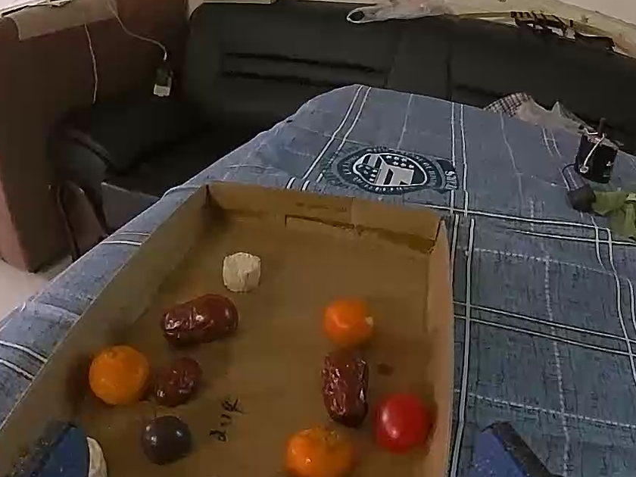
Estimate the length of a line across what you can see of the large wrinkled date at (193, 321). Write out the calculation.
Real size ≈ 4.7 cm
Edges: (163, 331), (236, 309)
Apparent size = √((236 − 163)² + (331 − 309)²) = 76 px
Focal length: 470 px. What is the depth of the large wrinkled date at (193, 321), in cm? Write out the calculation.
Depth = focal length × real size / apparent size = 470 × 4.7 / 76 = 29.1 cm
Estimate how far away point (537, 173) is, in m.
0.512
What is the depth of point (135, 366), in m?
0.244
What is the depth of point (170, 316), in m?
0.277
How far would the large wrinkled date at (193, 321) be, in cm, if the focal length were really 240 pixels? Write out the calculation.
Depth = focal length × real size / apparent size = 240 × 4.7 / 76 = 14.8 cm
